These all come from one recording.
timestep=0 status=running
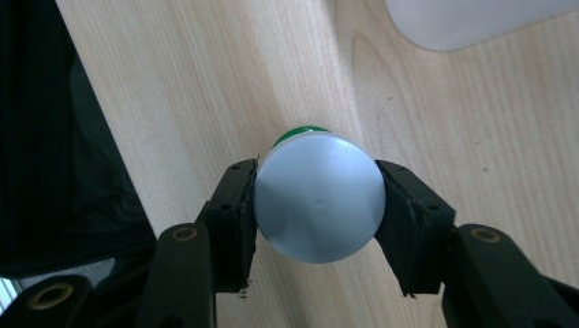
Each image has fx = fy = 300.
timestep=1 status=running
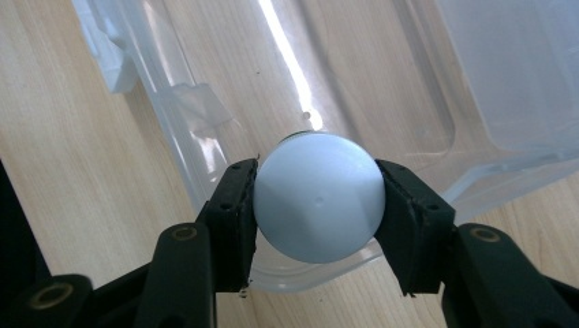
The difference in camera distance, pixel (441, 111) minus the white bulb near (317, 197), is 146mm.
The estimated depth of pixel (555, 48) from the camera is 237mm.
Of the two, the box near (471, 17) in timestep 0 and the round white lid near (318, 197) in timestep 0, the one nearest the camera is the round white lid.
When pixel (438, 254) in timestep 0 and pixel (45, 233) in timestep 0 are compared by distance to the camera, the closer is pixel (438, 254) in timestep 0.
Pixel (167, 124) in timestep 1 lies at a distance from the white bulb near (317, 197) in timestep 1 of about 172mm.
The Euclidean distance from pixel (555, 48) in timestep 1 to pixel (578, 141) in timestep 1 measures 77mm.
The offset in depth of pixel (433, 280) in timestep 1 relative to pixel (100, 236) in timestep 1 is -144mm.
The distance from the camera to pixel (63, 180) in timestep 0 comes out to 236mm.
